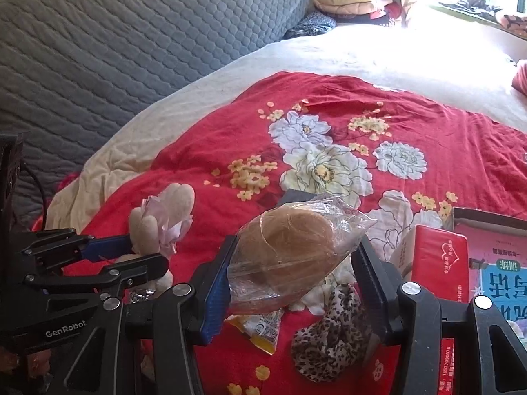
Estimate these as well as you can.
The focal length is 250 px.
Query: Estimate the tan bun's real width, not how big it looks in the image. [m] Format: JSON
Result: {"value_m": 0.035}
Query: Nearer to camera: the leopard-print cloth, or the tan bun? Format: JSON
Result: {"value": "tan bun"}
